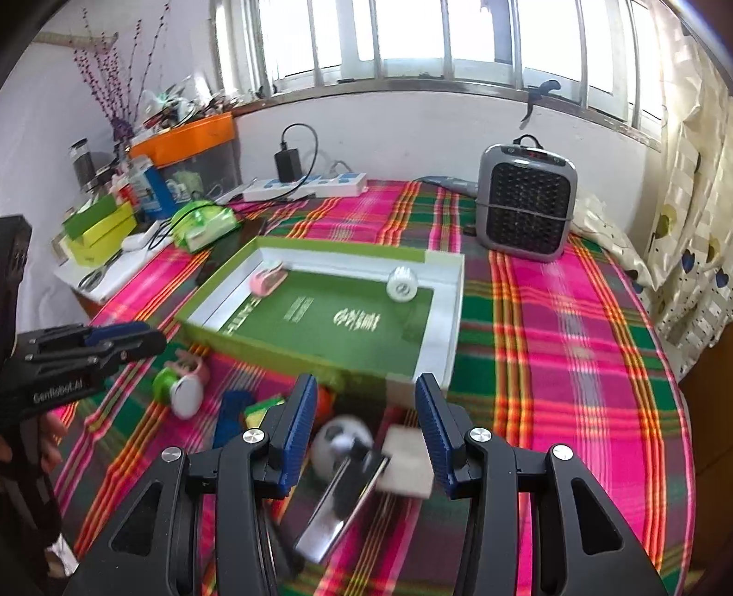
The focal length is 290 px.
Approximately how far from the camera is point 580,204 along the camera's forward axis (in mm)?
368

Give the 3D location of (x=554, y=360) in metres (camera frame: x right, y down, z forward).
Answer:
(0.157, 0.050, 0.196)

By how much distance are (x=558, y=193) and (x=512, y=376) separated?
20.2 centimetres

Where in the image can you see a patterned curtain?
[690,206]

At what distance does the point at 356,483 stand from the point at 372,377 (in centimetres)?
6.4

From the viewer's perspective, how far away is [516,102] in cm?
38.4

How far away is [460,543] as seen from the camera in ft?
0.354

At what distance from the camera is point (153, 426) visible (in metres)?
0.170

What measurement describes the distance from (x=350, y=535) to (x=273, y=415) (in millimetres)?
102

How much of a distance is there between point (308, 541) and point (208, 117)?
73.7cm

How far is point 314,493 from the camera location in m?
0.140

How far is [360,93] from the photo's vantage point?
47.7 centimetres

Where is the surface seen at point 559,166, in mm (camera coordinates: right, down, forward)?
(204, -142, 227)

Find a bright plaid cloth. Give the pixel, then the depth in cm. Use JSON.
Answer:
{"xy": [573, 332], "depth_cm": 21.5}

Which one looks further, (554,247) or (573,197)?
(554,247)

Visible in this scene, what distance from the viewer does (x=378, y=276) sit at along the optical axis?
29.3cm

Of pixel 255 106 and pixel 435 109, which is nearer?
pixel 435 109

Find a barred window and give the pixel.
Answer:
(412, 40)

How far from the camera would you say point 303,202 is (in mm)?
497

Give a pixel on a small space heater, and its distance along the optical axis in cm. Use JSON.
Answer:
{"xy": [527, 197], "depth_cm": 26.0}

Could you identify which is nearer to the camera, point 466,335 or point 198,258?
point 466,335
